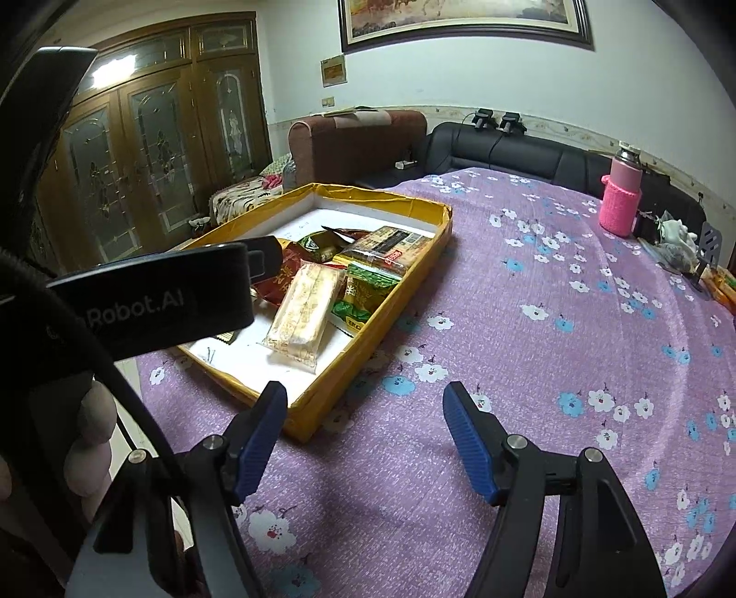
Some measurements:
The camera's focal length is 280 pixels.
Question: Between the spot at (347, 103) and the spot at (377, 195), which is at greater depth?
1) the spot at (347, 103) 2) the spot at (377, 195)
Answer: 1

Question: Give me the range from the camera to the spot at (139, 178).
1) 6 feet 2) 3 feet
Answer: 1

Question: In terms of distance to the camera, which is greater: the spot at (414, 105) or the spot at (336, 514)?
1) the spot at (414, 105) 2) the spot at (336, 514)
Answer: 1

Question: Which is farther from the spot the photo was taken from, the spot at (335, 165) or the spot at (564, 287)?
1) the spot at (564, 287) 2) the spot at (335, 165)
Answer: 2

